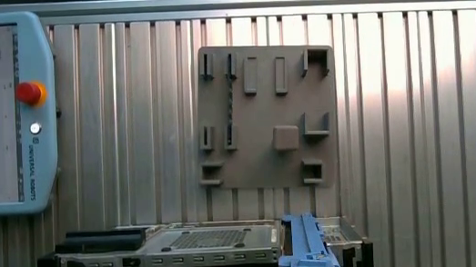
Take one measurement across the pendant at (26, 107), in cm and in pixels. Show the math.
Real size: about 29.0 cm
Edge pixels: (26, 12), (26, 213)
Apparent size = 213 - 12 = 201 px
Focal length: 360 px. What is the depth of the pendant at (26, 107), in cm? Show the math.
Depth = focal length * real size / apparent size = 360 * 29.0 / 201 = 51.9 cm
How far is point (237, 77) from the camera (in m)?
0.54
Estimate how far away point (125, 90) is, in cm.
55.5
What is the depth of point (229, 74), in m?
0.53
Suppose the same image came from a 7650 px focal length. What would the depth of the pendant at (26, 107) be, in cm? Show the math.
Depth = focal length * real size / apparent size = 7650 * 29.0 / 201 = 1103.7 cm
